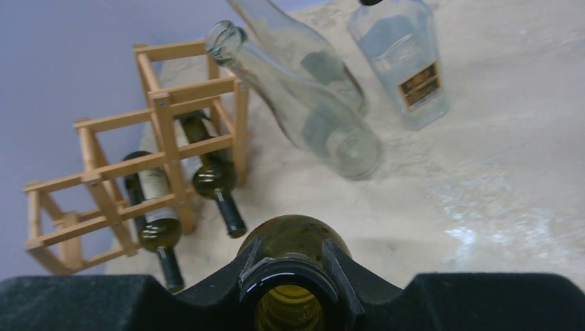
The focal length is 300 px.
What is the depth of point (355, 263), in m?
0.100
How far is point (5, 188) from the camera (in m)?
0.603
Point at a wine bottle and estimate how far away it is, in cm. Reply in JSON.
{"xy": [214, 181], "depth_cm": 46.9}
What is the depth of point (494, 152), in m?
0.371
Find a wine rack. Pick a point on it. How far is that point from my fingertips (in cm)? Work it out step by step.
Where the fingertips would meet: at (293, 243), depth ≈ 14.6 cm
Wine rack: at (173, 101), depth ≈ 37.2 cm
Forward = object depth - fingertip depth = 37.2 - 14.6 = 22.6 cm
Right of the fingertips ≈ -15.3 cm
Down from the fingertips ≈ -12.0 cm
Total distance = sqrt(forward^2 + right^2 + down^2) = sqrt(22.6^2 + (-15.3)^2 + (-12.0)^2) = 29.8 cm
